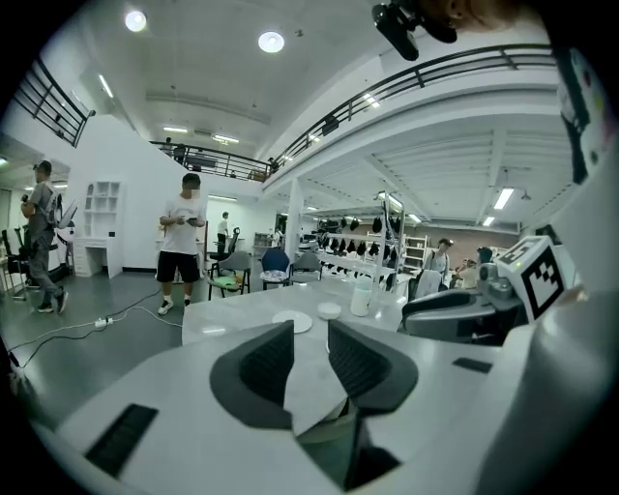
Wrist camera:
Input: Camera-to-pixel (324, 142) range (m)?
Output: ~2.09 metres
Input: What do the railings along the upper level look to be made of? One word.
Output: Metal
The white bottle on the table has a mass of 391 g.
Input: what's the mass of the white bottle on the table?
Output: 391 g
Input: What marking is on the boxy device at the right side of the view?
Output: black and white square fiducial-style pattern
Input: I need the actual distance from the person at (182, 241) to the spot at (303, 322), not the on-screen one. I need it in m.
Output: ~1.67 metres
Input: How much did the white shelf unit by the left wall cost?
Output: I can't tell the shelf unit's price from the photo.
